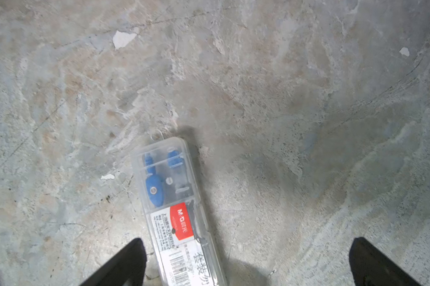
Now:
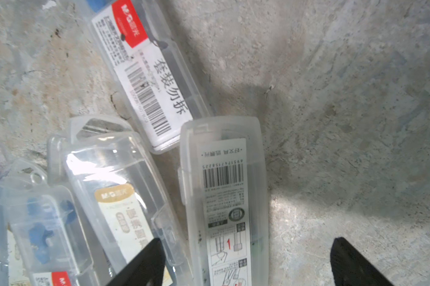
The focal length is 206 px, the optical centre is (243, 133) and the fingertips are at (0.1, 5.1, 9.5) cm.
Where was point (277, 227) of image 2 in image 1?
out of view
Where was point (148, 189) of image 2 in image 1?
out of view
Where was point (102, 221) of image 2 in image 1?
out of view
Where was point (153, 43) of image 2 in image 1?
[196, 240]
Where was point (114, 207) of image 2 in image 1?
out of view
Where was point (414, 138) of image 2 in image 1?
out of view
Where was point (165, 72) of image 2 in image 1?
[201, 262]
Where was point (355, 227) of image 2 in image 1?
out of view
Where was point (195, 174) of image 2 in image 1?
out of view
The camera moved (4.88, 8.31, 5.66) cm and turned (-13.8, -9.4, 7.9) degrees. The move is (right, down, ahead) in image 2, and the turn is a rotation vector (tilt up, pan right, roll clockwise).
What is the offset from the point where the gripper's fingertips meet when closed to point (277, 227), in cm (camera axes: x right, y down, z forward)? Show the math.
In image 1: out of view, so can't triangulate
Depth by eye: about 14.0 cm
Right of the camera: about 2.3 cm
Down from the camera: about 6.0 cm
From the fingertips = (right, down, depth) - fingertips = (2.3, 6.0, 14.0) - (0.1, 5.1, 9.5) = (2.2, 0.9, 4.5) cm
Between the fingers? no
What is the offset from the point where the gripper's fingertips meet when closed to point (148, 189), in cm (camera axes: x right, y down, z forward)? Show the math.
In image 1: out of view, so can't triangulate
Depth by eye: about 12.7 cm
Right of the camera: about -5.9 cm
Down from the camera: about 3.2 cm
From the fingertips = (right, down, depth) - fingertips = (-5.9, 3.2, 12.7) - (0.1, 5.1, 9.5) = (-6.0, -1.9, 3.2) cm
Between the fingers? no
